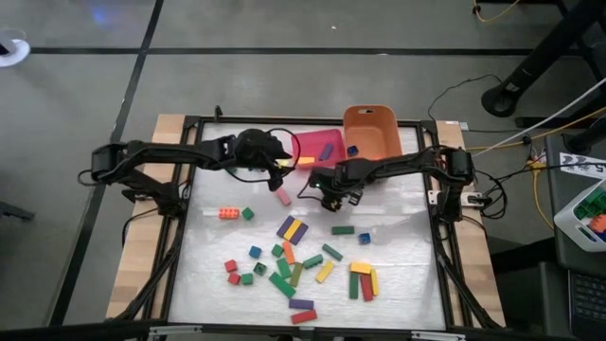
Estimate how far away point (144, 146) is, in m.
0.695
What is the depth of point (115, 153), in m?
0.716
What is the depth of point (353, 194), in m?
0.962
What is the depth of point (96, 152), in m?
0.690
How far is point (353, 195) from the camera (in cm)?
96.2
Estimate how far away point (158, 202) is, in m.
0.898
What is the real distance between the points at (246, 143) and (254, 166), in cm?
10.8
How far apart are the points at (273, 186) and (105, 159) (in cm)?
40.5
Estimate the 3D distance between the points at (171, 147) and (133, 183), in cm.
15.9
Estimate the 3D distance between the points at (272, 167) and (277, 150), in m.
0.083
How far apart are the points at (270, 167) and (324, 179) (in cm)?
16.1
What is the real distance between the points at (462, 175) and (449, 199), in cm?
18.6
